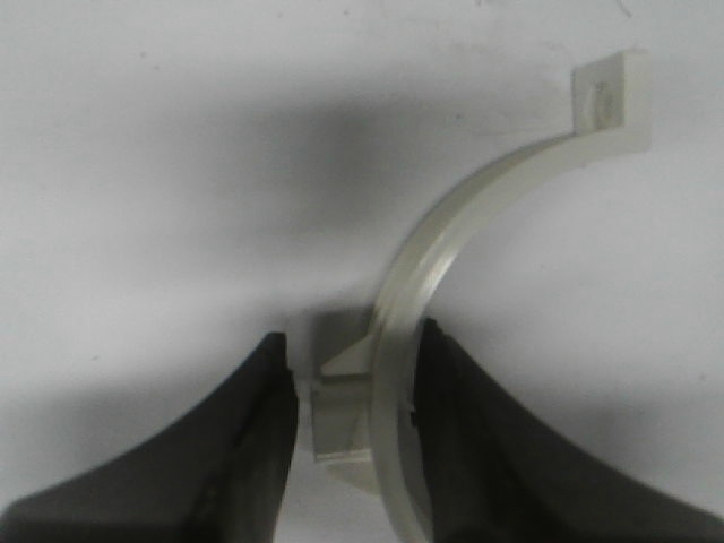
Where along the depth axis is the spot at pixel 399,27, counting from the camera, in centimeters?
Its depth is about 12.5 centimeters.
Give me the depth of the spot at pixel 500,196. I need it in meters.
Somewhere near 0.112 meters.
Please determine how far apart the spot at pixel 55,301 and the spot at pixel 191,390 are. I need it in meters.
Just about 0.035 meters.
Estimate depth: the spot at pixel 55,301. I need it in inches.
4.8 inches or so.
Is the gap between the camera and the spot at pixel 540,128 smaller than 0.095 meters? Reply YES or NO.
NO
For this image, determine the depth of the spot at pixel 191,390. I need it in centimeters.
About 12.7 centimeters.
